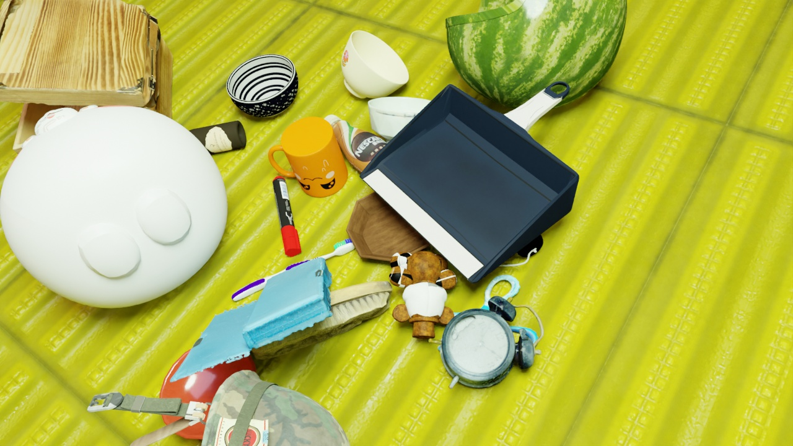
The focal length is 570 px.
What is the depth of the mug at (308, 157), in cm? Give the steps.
Edge pixels: (282, 133), (346, 182)
Physical size ≈ 12.1 cm
Size in pixels = √((346 − 282)² + (182 − 133)²) = 81 px
Depth = focal length × physical size / size in pixels = 570 × 12.1 / 81 = 85.1 cm
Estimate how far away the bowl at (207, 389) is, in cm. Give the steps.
Edge pixels: (249, 355), (184, 437)
Physical size ≈ 12.9 cm
Size in pixels = √((249 − 184)² + (437 − 355)²) = 105 px
Depth = focal length × physical size / size in pixels = 570 × 12.9 / 105 = 70.0 cm
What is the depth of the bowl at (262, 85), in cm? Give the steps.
Edge pixels: (226, 85), (297, 85)
Physical size ≈ 12.4 cm
Size in pixels = 297 − 226 = 71 px
Depth = focal length × physical size / size in pixels = 570 × 12.4 / 71 = 99.5 cm
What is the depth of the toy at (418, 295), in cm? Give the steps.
Edge pixels: (422, 250), (422, 338)
Physical size ≈ 10.9 cm
Size in pixels = 338 − 250 = 88 px
Depth = focal length × physical size / size in pixels = 570 × 10.9 / 88 = 70.6 cm
